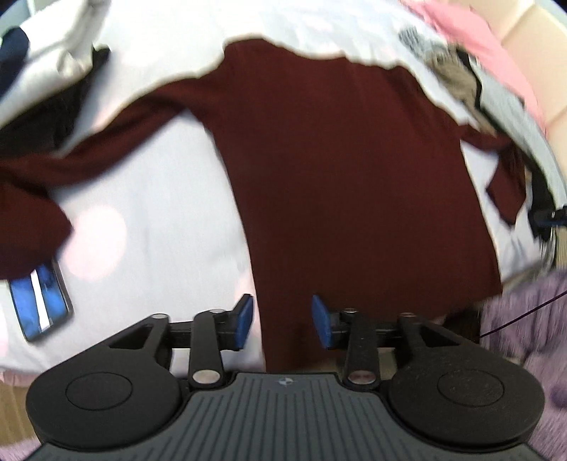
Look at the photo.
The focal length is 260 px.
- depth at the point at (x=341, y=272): 236 millimetres.
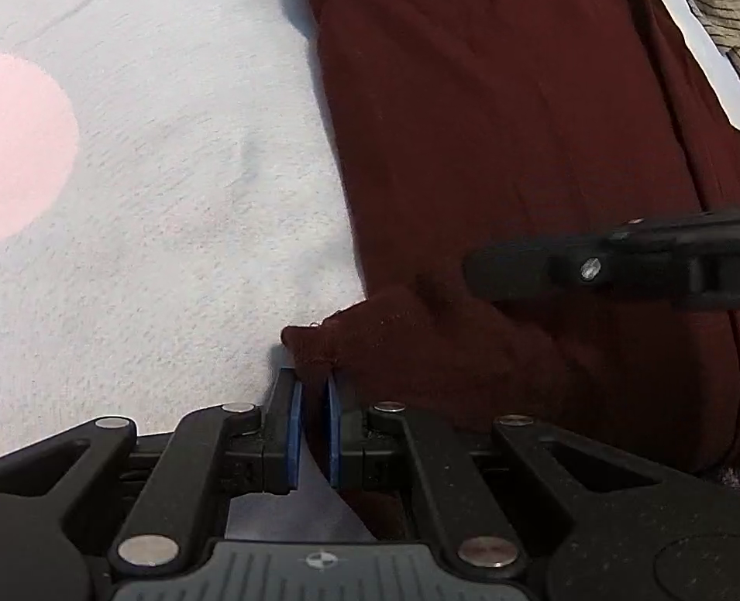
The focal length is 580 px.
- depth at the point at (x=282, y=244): 182 millimetres.
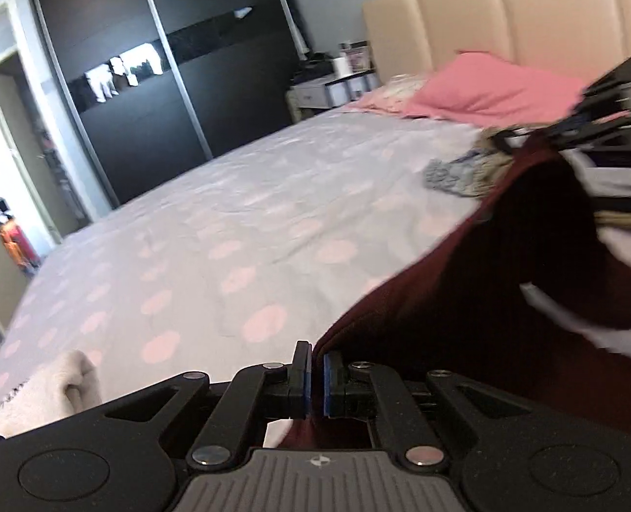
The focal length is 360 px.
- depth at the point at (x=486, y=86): 784 millimetres.
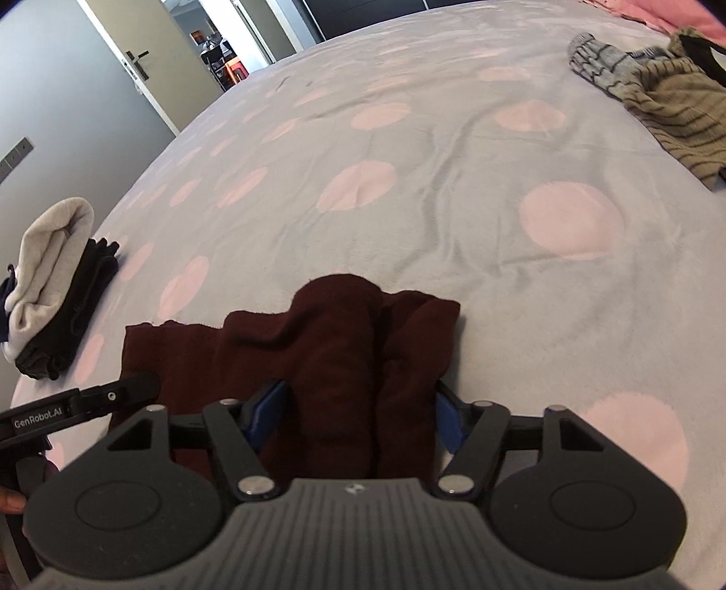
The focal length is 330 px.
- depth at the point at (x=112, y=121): 1349 millimetres.
